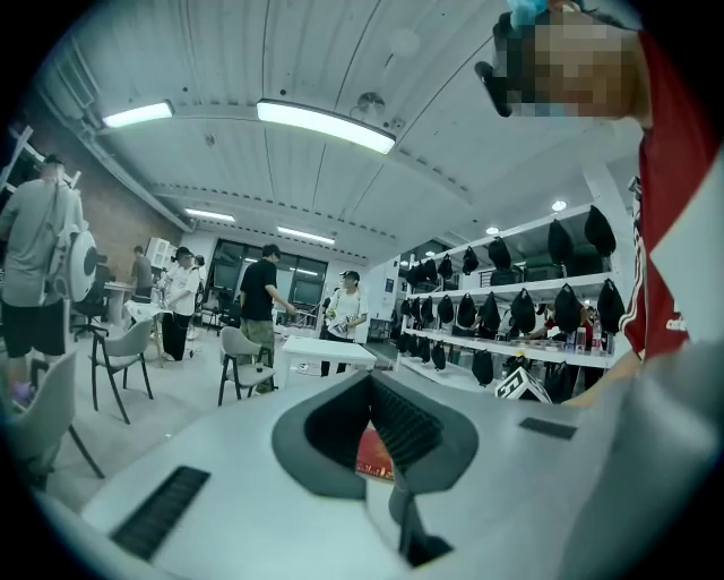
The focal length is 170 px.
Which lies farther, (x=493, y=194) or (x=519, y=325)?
(x=493, y=194)

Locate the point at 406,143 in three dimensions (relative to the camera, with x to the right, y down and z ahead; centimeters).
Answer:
(43.3, -152.4, 146.3)

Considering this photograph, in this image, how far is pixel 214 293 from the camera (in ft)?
13.25

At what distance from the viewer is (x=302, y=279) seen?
15.730ft

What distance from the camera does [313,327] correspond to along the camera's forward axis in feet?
15.50

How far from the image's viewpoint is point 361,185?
2.23 meters

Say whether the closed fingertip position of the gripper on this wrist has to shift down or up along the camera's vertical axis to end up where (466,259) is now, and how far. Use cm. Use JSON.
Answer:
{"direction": "up", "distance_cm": 28.5}

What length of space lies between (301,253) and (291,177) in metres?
2.70

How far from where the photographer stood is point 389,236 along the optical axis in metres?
3.71

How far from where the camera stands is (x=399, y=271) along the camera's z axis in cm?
527.5

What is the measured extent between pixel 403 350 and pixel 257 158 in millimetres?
3140

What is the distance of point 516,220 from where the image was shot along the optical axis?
96.60 inches

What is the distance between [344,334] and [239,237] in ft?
14.33

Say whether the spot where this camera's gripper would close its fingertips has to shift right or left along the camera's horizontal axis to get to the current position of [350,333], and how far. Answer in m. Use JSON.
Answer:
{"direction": "left", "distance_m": 0.214}

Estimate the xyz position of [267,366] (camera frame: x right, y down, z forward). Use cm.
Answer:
(-100.4, 81.0, 151.8)

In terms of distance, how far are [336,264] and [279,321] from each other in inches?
93.98

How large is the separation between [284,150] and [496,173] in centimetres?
257.6

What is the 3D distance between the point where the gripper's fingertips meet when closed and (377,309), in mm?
4881

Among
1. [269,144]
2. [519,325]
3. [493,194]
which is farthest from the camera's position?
[493,194]

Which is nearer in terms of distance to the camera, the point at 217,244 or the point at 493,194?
the point at 493,194

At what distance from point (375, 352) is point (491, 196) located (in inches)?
148.82

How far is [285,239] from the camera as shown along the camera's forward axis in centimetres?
455.8

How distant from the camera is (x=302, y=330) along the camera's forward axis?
4.43 m

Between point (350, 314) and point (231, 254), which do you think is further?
point (231, 254)

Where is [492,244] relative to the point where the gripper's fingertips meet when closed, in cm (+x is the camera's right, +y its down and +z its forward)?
(94.4, -37.9, 97.9)

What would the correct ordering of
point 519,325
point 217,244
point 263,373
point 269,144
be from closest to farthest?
point 519,325 < point 263,373 < point 269,144 < point 217,244

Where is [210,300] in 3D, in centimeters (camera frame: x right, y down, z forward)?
(-435.4, 37.6, 383.4)
